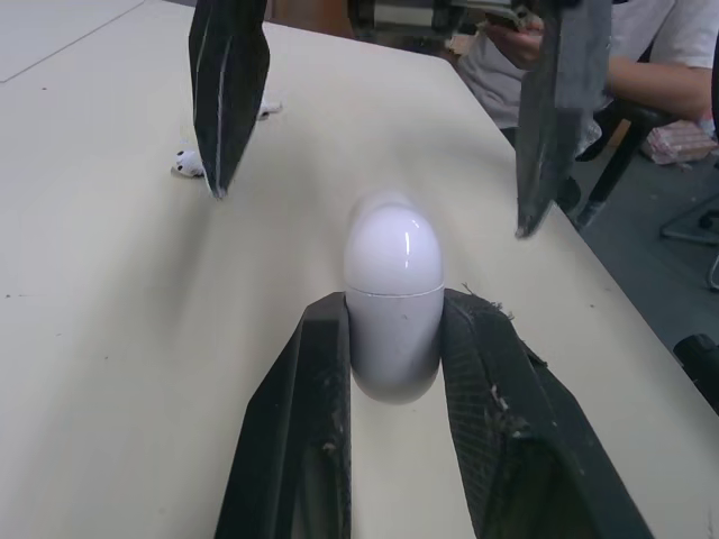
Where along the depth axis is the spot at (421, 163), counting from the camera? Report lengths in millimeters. The estimated depth of the spot at (421, 163) from the camera is 349 mm.
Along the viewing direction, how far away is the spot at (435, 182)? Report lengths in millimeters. The spot at (435, 182) appears at a camera distance of 330 mm.
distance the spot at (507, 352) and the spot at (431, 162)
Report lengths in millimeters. As the crow flies, the spot at (507, 352) to the spot at (431, 162) is 306 mm.
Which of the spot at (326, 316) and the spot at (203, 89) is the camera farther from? Comparing the spot at (326, 316) with the spot at (203, 89), the object at greater depth is the spot at (203, 89).
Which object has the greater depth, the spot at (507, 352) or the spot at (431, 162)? As for the spot at (507, 352) and the spot at (431, 162), the farther away is the spot at (431, 162).
